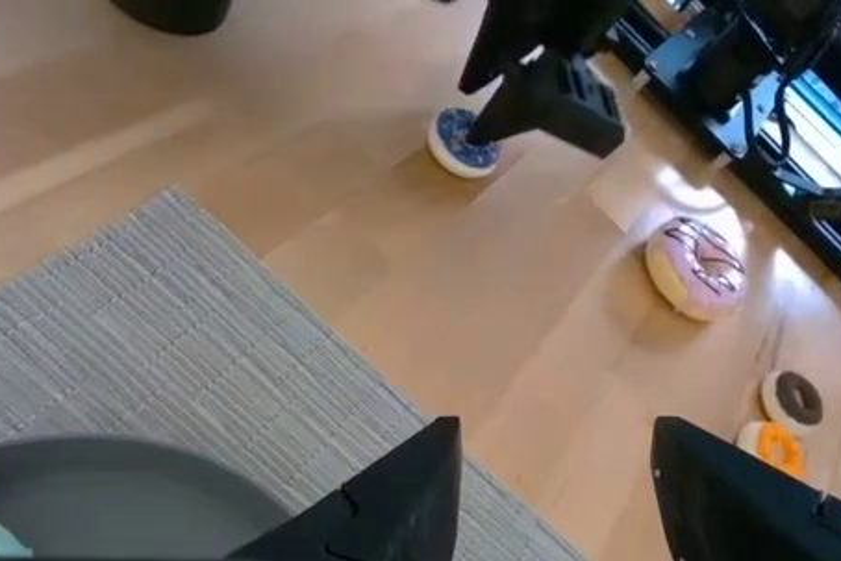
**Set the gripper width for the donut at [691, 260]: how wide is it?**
80 millimetres

